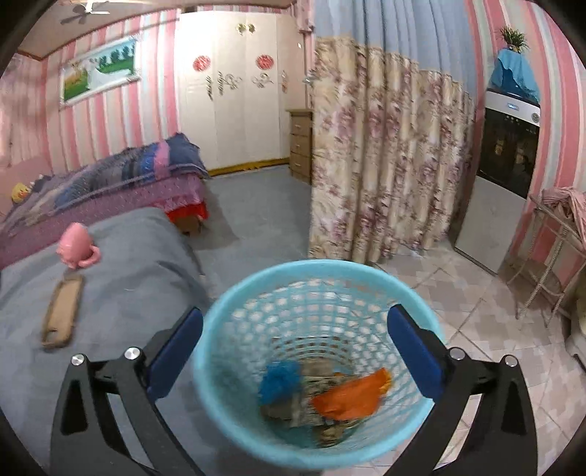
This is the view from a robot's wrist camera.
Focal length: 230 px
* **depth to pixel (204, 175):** 1142 millimetres
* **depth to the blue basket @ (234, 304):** 246 millimetres
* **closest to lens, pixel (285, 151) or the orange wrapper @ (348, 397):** the orange wrapper @ (348, 397)
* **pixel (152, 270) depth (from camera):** 284 millimetres
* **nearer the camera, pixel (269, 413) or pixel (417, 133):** pixel (269, 413)
